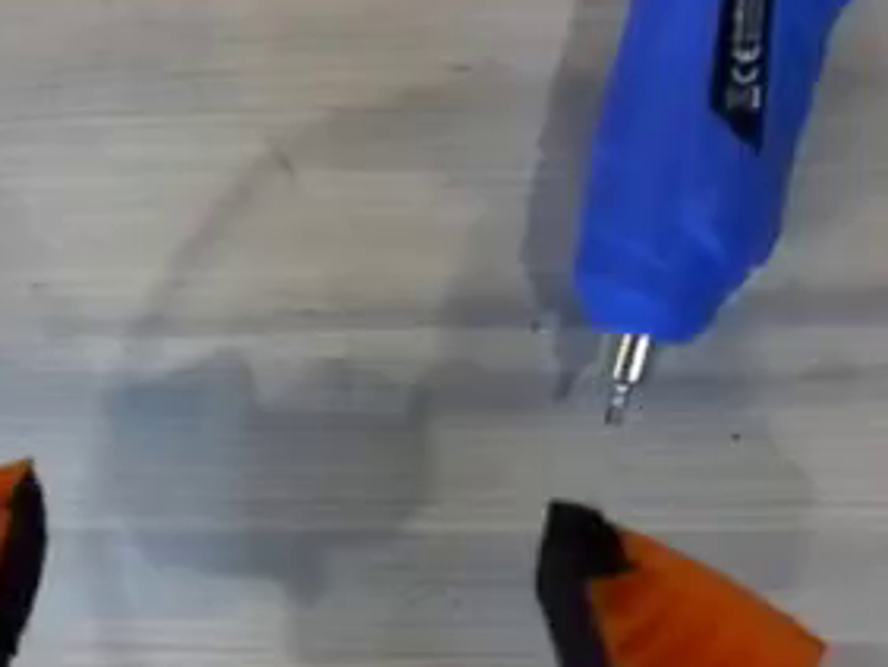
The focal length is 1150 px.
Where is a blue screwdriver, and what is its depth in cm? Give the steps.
Pixel: (703, 111)
Opposite edges: (595, 131), (789, 172)
Span in the image = √((789 - 595)² + (172 - 131)²) = 198 px
Real span ≈ 4.4 cm
Distance from the camera = focal length · real span / span in the image = 1150 · 4.4 / 198 = 25.6 cm
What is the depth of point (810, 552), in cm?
32.0
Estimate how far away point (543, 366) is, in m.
0.313
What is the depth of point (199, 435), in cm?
32.2
